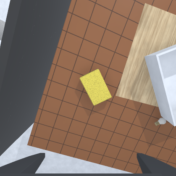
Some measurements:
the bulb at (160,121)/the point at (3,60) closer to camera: the point at (3,60)
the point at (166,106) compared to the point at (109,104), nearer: the point at (166,106)
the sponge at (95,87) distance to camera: 39.0 centimetres
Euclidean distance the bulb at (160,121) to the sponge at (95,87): 27.7 centimetres
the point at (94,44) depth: 39.8 centimetres
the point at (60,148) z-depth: 48.0 centimetres
